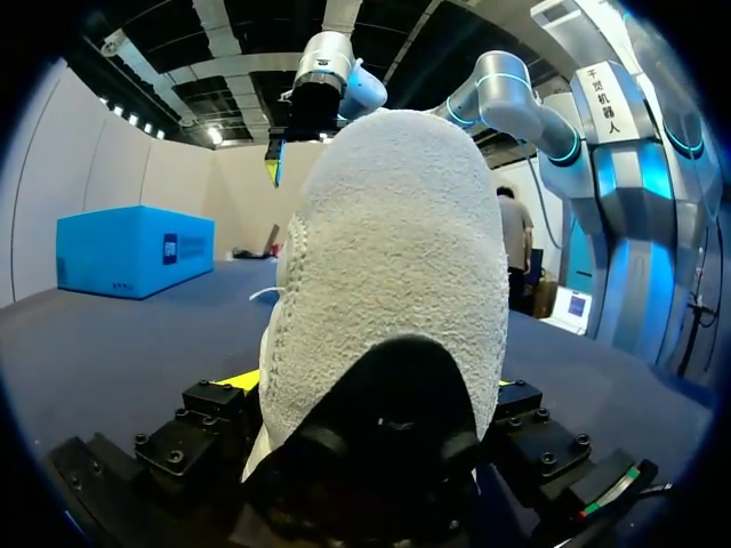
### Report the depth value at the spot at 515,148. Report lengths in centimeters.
284.2cm.

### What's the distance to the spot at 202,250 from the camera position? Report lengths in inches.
19.8in.

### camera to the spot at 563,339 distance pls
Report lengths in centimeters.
23.9cm.

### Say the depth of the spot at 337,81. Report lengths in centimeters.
25.0cm.

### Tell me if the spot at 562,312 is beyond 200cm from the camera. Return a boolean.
False

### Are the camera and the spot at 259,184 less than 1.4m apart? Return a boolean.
False

